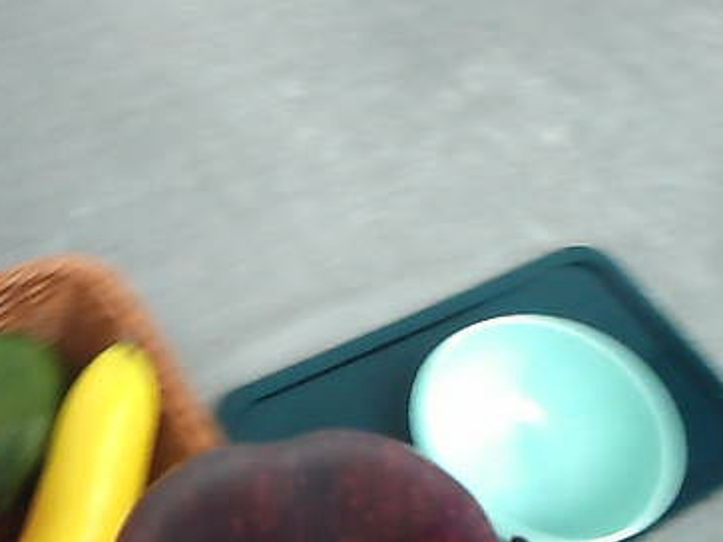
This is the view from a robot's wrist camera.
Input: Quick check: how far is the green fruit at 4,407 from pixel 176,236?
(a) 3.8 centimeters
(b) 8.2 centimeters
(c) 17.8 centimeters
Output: (c) 17.8 centimeters
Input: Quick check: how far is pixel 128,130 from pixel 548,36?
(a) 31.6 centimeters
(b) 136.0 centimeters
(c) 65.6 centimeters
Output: (a) 31.6 centimeters
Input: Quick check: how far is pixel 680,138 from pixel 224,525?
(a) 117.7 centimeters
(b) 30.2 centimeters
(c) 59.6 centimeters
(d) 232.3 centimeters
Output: (c) 59.6 centimeters
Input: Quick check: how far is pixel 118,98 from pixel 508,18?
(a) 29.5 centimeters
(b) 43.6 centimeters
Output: (a) 29.5 centimeters
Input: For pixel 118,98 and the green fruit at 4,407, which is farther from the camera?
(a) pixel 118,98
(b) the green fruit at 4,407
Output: (a) pixel 118,98
